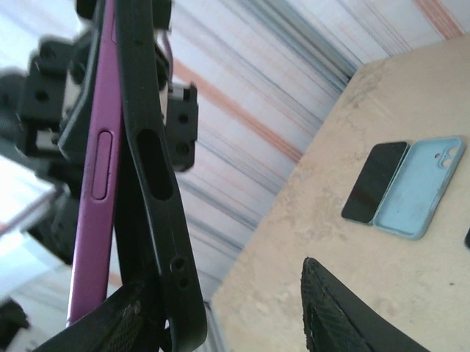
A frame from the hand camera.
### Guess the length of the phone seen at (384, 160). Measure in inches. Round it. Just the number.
6

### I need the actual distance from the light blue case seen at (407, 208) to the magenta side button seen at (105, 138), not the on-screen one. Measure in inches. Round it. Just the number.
17

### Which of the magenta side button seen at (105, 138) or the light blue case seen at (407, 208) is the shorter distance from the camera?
magenta side button

